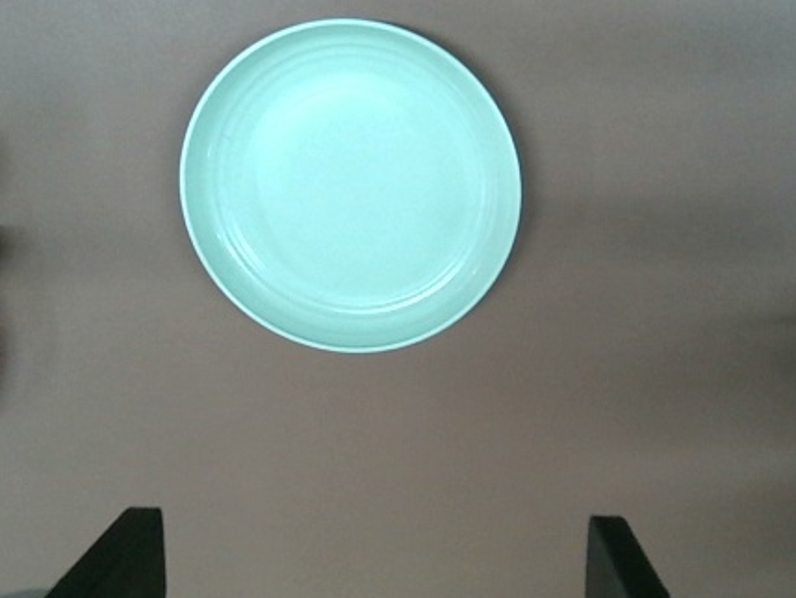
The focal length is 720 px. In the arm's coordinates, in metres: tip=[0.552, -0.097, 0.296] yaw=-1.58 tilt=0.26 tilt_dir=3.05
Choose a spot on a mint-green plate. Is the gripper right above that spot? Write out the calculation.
Mint-green plate: at (351, 192)
Where the gripper would land: (414, 220)
Gap right in the image ≈ -0.038 m
Gap up in the image ≈ 0.018 m
Image right, in the arm's axes = (cos(yaw), sin(yaw)) = (cos(-1.58), sin(-1.58)) = (-0.009, -1.000)
Image up, in the arm's axes = (-sin(yaw), cos(yaw)) = (1.000, -0.009)
Move = gap right × image right + gap up × image up = -0.038 × (-0.009, -1.000) + 0.018 × (1.000, -0.009) = (0.018, 0.038) m
Target = tip + move = (0.552, -0.097) + (0.018, 0.038) = (0.570, -0.059) m
Length of the move = √(0.018² + 0.038²) = 0.042 m
Lined up (within 0.02 m)? 0.042 ≥ 0.02, so no
